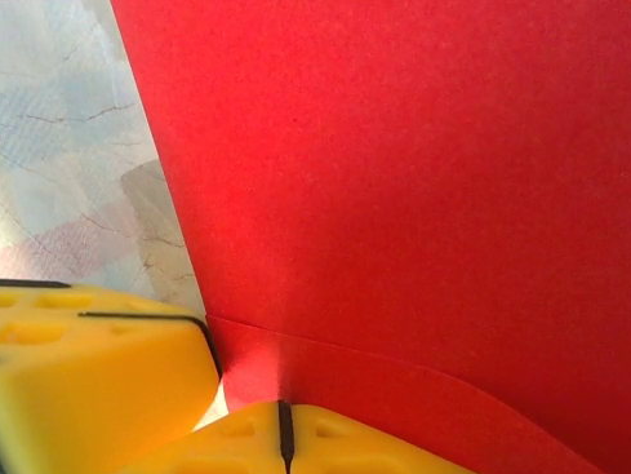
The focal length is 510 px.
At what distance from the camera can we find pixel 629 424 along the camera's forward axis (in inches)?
2.05

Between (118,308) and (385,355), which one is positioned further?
(118,308)

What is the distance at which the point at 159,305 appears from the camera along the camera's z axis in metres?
0.099

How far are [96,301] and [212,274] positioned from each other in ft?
0.086

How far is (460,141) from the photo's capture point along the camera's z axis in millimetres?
52

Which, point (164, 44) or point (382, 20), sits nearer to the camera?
point (382, 20)

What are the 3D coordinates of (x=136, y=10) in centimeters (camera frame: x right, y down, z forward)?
(-2.7, -3.4, 7.5)

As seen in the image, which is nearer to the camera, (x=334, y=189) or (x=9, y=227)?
(x=334, y=189)

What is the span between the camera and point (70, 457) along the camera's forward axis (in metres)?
0.069

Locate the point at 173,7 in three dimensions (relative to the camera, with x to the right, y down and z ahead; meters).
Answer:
(-0.020, -0.032, 0.069)

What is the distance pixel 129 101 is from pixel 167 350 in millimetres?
43

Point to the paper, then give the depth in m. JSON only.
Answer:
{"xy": [431, 162], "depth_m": 0.055}

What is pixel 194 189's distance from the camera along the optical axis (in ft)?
0.273

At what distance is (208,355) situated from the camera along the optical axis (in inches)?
3.64

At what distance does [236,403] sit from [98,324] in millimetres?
32

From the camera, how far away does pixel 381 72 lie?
0.179ft

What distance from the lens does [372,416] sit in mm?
77
